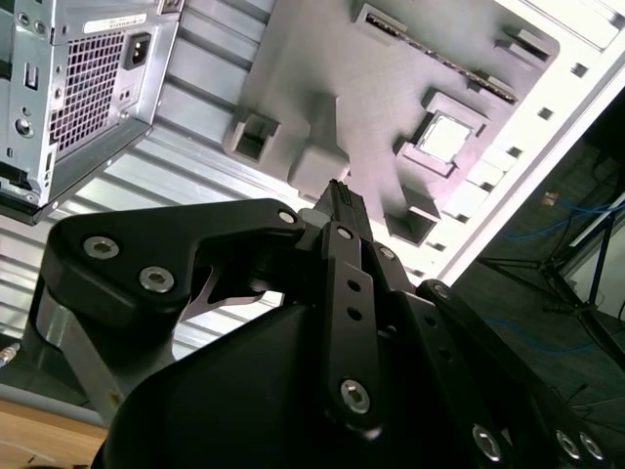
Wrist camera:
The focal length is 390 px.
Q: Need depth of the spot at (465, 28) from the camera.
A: Close to 30.0cm.
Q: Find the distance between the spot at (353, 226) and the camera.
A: Around 14.3cm.
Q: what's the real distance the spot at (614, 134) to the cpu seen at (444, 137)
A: 114.0cm or so.
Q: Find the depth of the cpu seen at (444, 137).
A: It's roughly 33.3cm from the lens.
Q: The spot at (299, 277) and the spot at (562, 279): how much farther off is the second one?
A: It's 112.2cm farther away.
